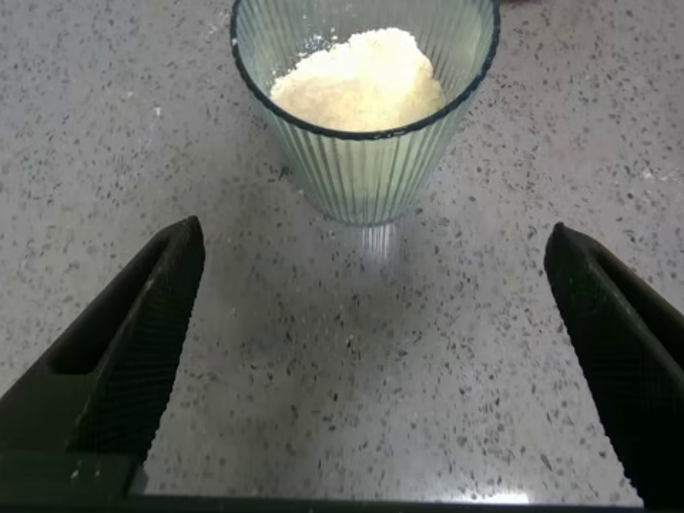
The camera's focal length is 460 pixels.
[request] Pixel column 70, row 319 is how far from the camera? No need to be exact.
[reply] 23 centimeters
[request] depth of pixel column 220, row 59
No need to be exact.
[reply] 27 centimeters
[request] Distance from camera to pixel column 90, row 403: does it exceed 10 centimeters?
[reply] No
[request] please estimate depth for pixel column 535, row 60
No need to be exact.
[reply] 26 centimeters
